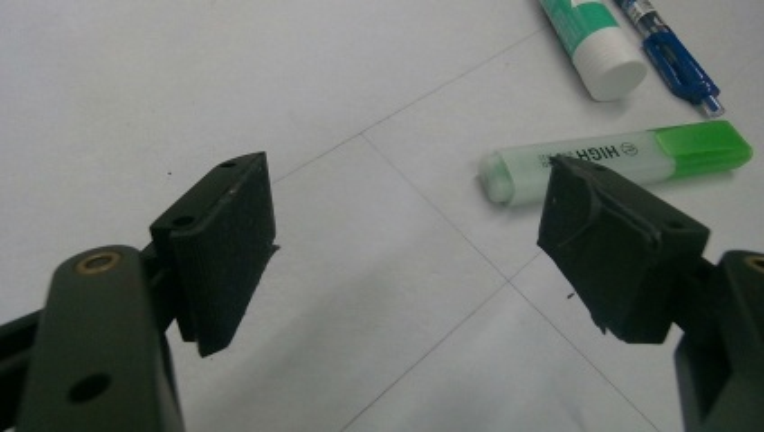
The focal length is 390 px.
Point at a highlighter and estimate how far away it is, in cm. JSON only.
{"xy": [656, 155], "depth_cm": 16.6}
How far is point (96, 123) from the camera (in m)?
0.180
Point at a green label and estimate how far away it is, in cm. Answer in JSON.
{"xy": [582, 17], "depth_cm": 20.1}
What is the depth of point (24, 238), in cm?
15.0
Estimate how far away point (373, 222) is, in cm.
16.0
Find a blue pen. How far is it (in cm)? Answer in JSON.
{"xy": [691, 85], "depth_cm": 19.9}
